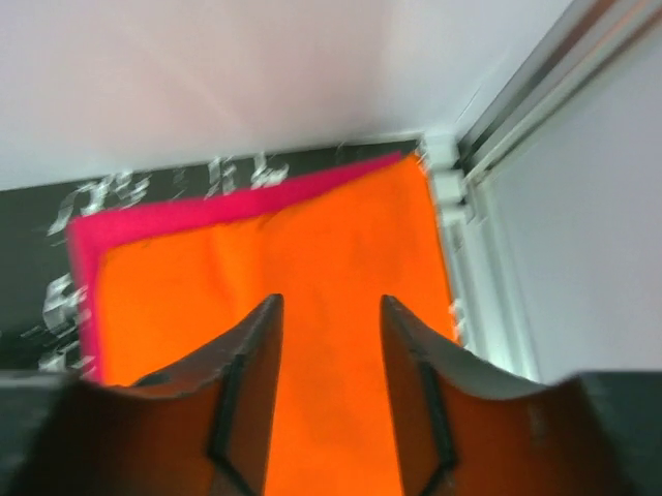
[request] i need the depth for pixel (553,79)
No need to be exact. Tell me briefly.
[reply] Pixel (553,79) sits 0.22 metres from the camera.
[request] Tell which is farther away: pixel (228,314) or pixel (458,195). Use a full sentence.
[reply] From the camera's viewpoint, the farther of pixel (228,314) and pixel (458,195) is pixel (458,195).
[request] How far does the camera sit from pixel (86,205)? No need to be exact. Use a full sentence.
[reply] As far as I can tell, pixel (86,205) is 0.29 metres from the camera.
[request] Camera-to-pixel (61,39) range? No need to be exact. Use a full sentence.
[reply] The estimated depth of pixel (61,39) from the camera is 0.17 metres.
[request] In this picture, how far from the camera is pixel (160,276)? No need to be exact. Tell me briefly.
[reply] The range from the camera to pixel (160,276) is 0.24 metres.
[request] For this image, is pixel (564,164) less than 0.6 metres away from the camera?
[reply] Yep
